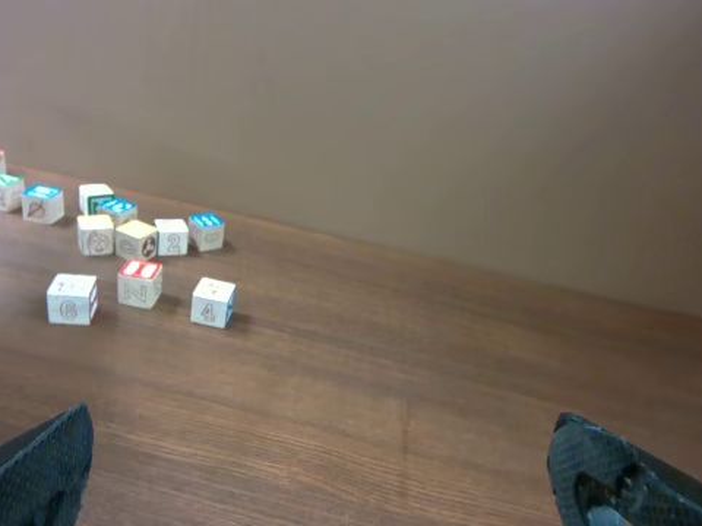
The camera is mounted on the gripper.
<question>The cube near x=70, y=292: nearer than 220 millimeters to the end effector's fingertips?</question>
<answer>nope</answer>
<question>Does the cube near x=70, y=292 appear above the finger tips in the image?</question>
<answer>yep</answer>
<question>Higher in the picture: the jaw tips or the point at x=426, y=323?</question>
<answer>the point at x=426, y=323</answer>
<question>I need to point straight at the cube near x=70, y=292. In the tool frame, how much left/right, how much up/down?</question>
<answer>left: 194 millimeters, then down: 101 millimeters</answer>
